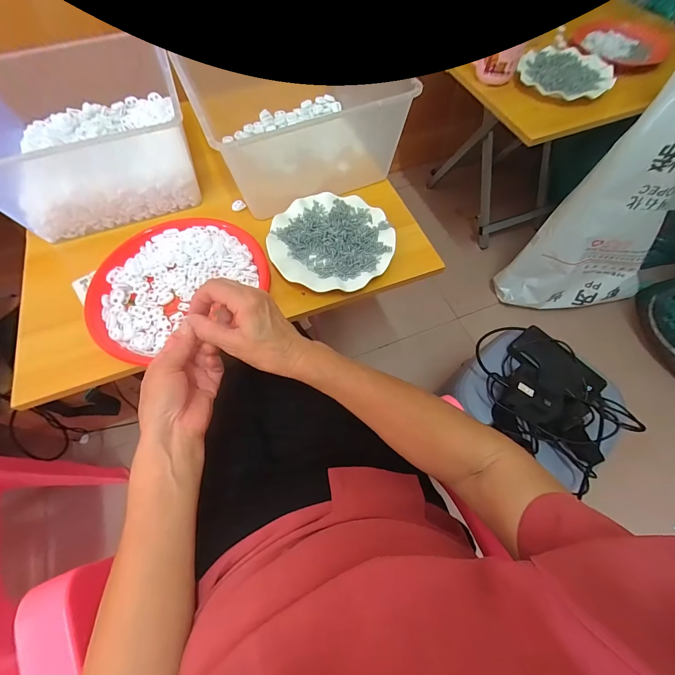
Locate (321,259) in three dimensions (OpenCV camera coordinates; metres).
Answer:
(-0.024, -0.115, 0.484)

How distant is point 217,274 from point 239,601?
38.2 centimetres

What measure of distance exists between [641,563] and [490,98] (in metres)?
0.759

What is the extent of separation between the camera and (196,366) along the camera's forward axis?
358 millimetres

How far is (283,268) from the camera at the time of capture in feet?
1.523

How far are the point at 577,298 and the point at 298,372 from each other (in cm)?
91.1

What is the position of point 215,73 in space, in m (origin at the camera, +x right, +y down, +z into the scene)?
(-0.277, -0.597, 0.747)

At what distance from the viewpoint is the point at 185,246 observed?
1.595ft

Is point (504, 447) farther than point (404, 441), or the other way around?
point (404, 441)

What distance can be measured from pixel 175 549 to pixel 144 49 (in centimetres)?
74.9

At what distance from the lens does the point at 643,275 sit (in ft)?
3.328

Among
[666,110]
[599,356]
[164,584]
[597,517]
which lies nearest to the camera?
[597,517]

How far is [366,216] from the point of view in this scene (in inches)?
19.94

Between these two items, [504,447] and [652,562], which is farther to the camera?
[504,447]

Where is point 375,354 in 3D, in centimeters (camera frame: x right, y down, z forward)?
(12.5, 5.6, 108.4)

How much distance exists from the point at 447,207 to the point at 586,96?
52.8 centimetres

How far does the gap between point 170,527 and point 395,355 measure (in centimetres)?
84.8

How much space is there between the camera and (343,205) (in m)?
0.514

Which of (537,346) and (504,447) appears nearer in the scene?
(504,447)

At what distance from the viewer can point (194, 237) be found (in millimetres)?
490

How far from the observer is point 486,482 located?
0.957 feet

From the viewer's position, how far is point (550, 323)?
0.987m

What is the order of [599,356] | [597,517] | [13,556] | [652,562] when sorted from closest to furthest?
[652,562]
[597,517]
[13,556]
[599,356]
